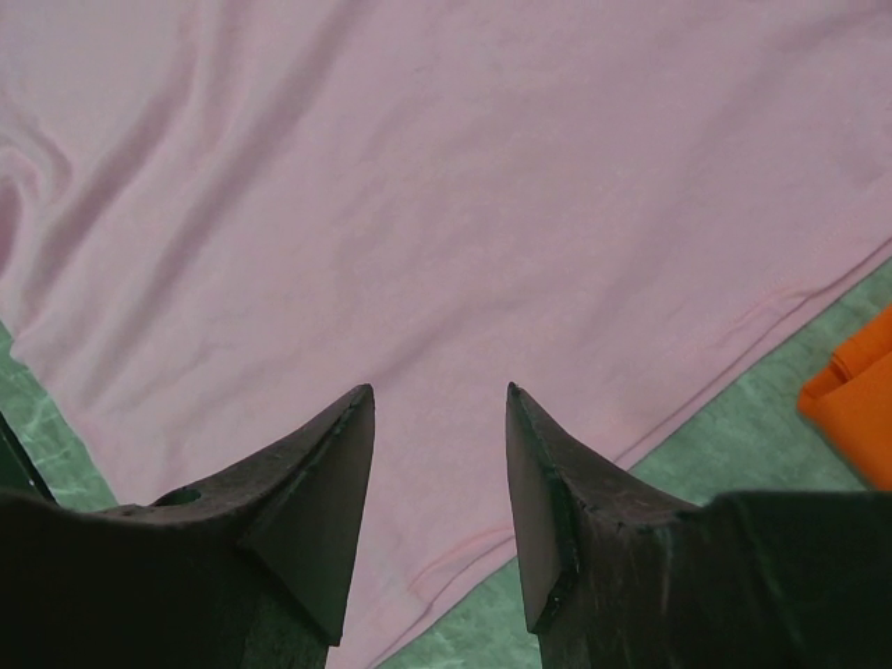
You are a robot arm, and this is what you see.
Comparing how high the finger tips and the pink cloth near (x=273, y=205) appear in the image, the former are lower.
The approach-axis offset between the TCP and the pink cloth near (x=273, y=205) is 17 centimeters.
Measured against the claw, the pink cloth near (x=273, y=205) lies left.
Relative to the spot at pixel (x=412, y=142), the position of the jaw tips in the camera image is lower.
